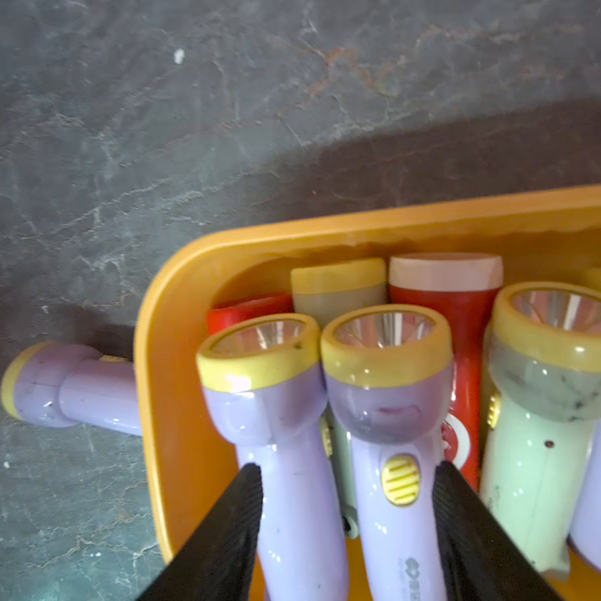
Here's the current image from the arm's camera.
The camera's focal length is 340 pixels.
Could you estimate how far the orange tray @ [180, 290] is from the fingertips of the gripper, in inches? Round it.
Roughly 4 inches

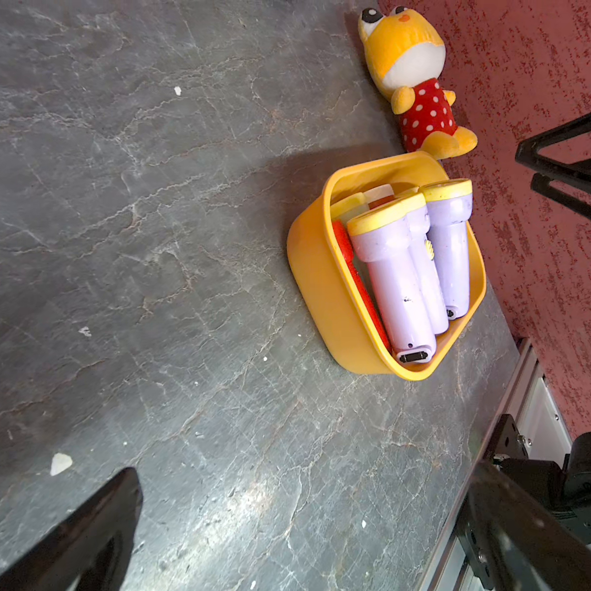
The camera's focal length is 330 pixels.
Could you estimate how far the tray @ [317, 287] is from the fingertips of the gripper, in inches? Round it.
Roughly 7 inches

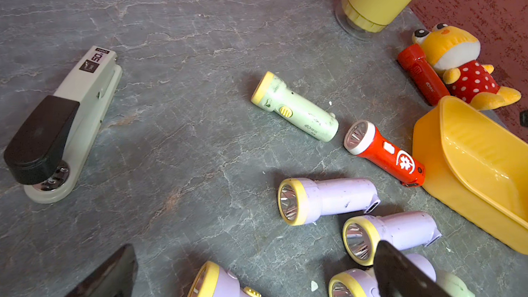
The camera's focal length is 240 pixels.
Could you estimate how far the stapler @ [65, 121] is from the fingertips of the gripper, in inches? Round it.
Roughly 7 inches

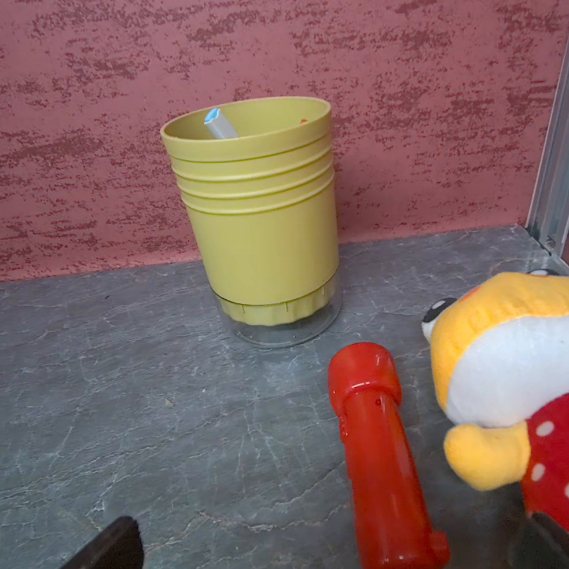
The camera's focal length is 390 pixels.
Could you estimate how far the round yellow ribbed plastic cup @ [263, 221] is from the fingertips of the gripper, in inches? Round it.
Roughly 8 inches

